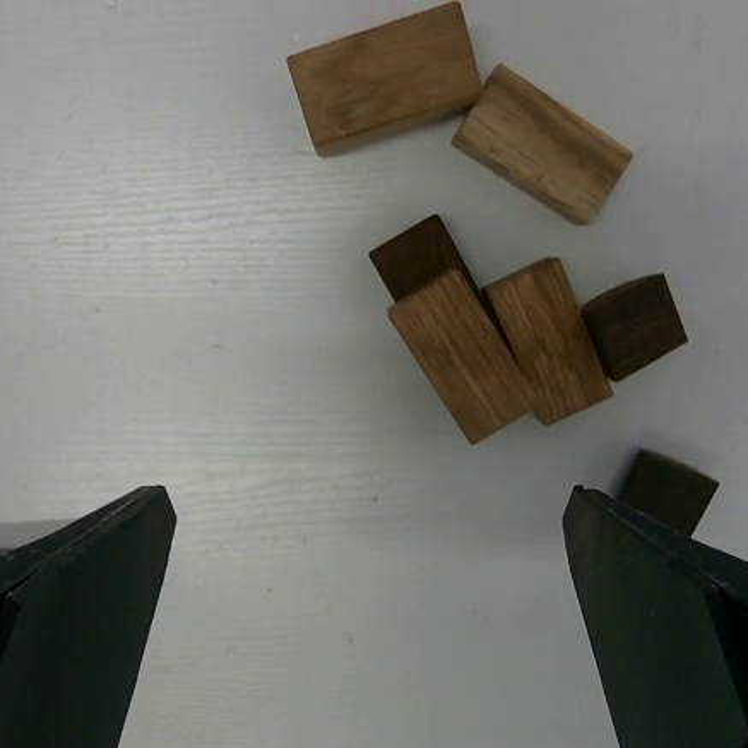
If the column index for the dark block near (634,324) were accidentally copied from the mid-brown wood block near (519,132), would it be too large or too small, with columns numbered left to right? Answer: too small
A vertical line starts at the photo's centre and slides sideways. To reach a side edge without ever crossing the dark block near (634,324), which way should it slide, left or right? Answer: left
